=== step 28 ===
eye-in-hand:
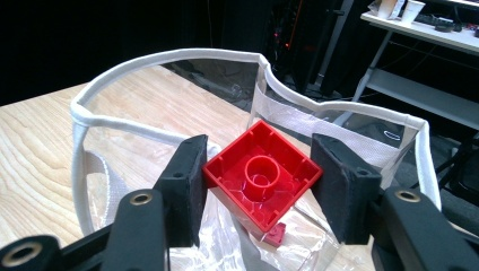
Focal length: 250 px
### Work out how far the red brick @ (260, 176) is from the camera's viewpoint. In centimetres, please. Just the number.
10

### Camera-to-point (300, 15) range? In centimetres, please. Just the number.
180

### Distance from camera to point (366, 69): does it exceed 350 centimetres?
no

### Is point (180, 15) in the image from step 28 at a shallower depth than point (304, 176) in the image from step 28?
no

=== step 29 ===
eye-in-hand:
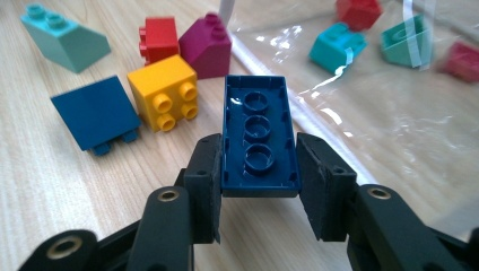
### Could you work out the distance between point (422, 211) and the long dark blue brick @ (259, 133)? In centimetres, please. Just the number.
11

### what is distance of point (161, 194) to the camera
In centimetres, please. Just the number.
7

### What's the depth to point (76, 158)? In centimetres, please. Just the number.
13

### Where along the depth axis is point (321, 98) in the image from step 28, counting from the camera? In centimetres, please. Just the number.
195

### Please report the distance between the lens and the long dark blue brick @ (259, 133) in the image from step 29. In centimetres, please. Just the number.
10

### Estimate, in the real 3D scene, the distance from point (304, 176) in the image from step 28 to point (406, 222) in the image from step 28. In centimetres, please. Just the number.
4

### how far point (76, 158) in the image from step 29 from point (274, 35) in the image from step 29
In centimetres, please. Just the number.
18

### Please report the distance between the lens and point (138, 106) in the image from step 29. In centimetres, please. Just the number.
14

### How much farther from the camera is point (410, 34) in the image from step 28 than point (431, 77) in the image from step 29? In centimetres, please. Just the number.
93

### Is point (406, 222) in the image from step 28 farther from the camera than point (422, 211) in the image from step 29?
no

